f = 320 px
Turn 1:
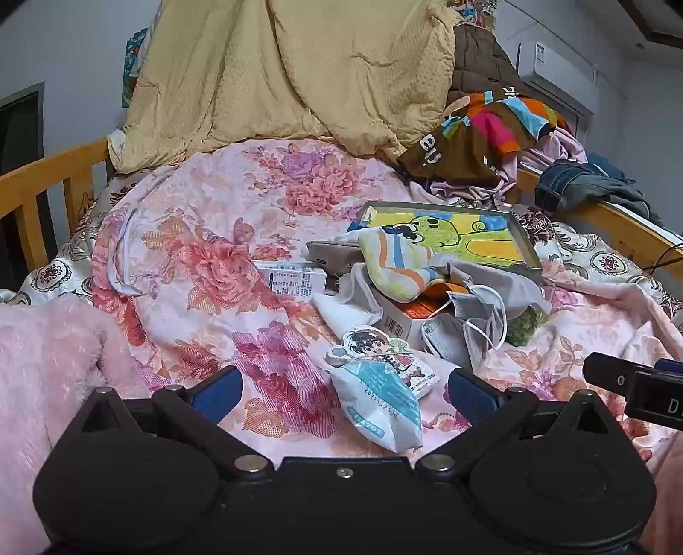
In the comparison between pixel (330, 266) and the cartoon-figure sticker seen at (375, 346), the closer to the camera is the cartoon-figure sticker seen at (375, 346).
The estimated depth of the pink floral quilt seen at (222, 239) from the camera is 441 millimeters.
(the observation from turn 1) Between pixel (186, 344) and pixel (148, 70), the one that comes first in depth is pixel (186, 344).
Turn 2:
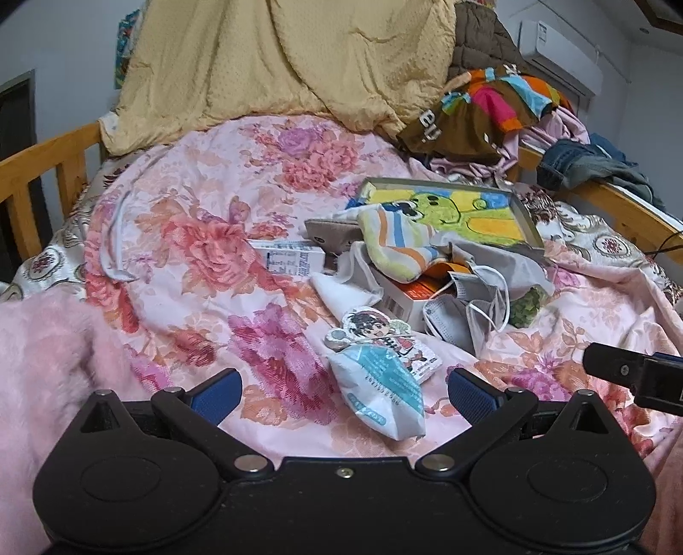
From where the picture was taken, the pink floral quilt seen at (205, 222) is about 415 millimeters away.
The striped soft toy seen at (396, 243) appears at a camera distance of 370 millimeters.
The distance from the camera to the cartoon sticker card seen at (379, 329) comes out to 289 millimeters.
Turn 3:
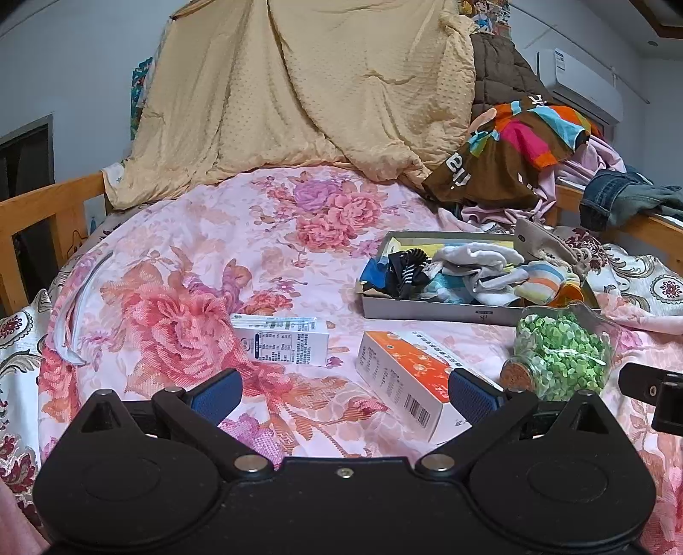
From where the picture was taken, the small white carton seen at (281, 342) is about 317 millimeters away.
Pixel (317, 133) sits 930 millimeters from the camera.
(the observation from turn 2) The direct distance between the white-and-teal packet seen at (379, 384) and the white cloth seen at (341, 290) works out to 153 millimeters.
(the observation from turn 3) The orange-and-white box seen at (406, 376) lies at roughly 254 millimeters from the camera.
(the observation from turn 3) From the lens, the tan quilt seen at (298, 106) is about 940 millimeters away.
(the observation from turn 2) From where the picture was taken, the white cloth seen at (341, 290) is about 348 millimeters away.
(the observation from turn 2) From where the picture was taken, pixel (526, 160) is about 733 millimeters away.
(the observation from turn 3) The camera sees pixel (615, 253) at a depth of 425 millimeters.
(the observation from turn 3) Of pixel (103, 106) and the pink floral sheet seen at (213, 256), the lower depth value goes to the pink floral sheet seen at (213, 256).
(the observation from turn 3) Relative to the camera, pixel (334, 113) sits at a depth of 947 millimeters.
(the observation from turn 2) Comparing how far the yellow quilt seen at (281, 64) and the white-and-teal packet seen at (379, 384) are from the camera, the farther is the yellow quilt.
